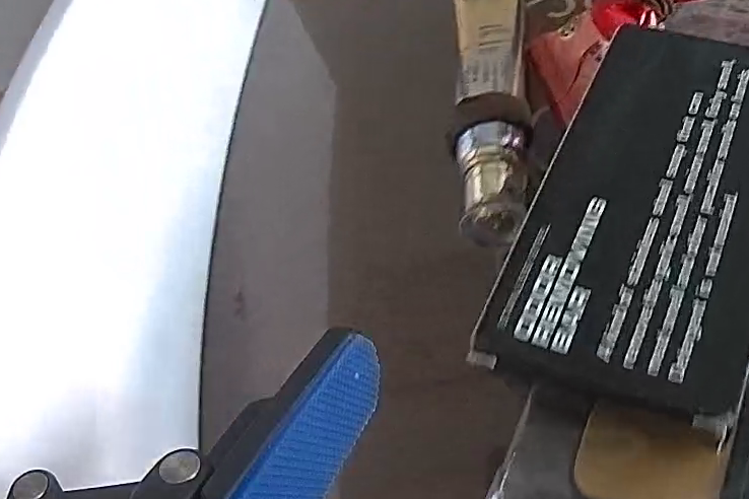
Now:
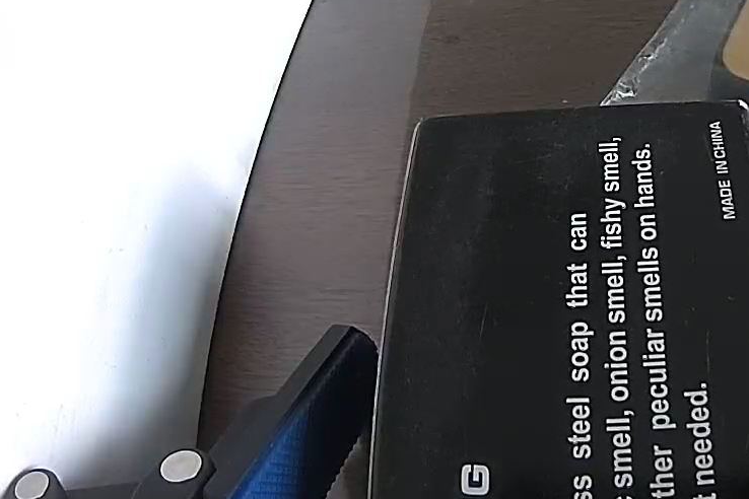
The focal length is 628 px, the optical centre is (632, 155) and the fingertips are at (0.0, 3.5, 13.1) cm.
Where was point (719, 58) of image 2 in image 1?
[570, 477]
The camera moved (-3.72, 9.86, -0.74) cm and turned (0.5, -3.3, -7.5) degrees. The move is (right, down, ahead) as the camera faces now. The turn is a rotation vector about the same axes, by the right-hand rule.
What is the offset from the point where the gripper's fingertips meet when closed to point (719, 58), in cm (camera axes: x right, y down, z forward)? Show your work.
In image 1: (570, 477)
Lens distortion: noticeable, but triangulation still works here
Corrected for the turn = (570, 477) rotated by (-0.5, 3.3, 7.5) degrees = (564, 474)
Shift in y = 474 − 58 = 416 px
Pixels from centre = 474 − 155 = 319 px
Depth = (focal length × move down − pixels from centre × move ahead) / shift = (628 × 9.86 − 319 × (-0.74)) / 416 = (6192.08 − (-236.06)) / 416 = 6428.14 / 416 = 15.5 cm
Right of the camera = (x − centre x) × depth / focal length = (719 − 632) × 15.5 / 628 = 2.1 cm
Down from the camera = (y − centre y) × depth / focal length = (58 − 155) × 15.5 / 628 = -2.4 cm
Offset = (right, down, depth) − fingertips = (2.1, -2.4, 15.5) − (0.0, 3.5, 13.1) = (2.1, -5.9, 2.4) cm
Would the fingertips close on that exact spot? no
